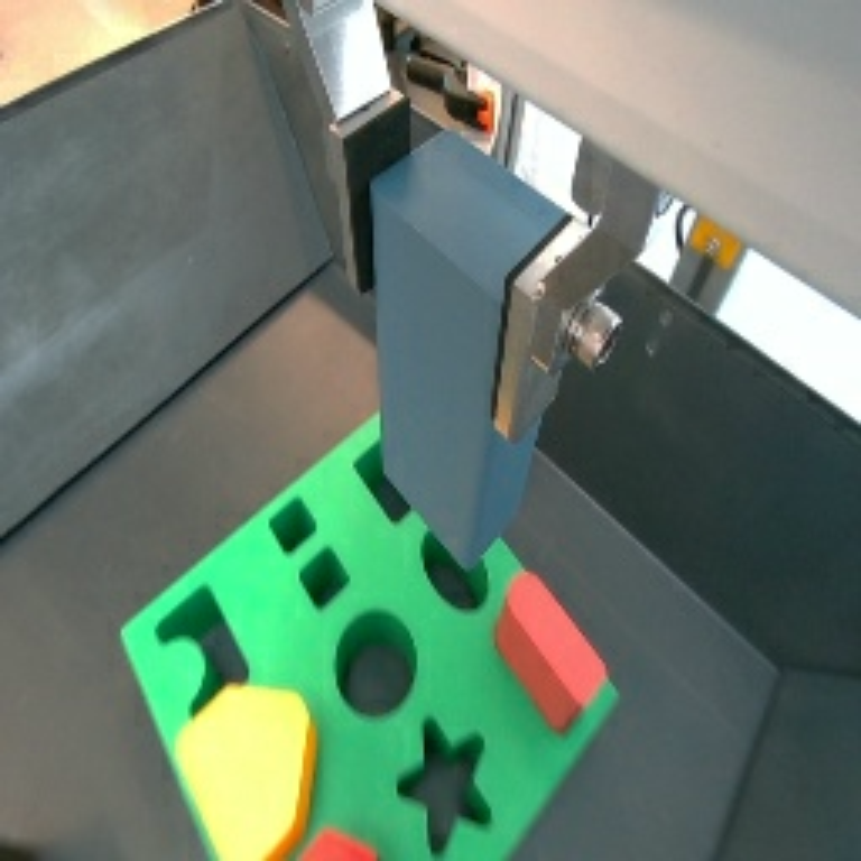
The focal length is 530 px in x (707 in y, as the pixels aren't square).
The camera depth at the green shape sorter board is 0.37m.
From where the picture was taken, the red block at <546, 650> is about 0.29m away.
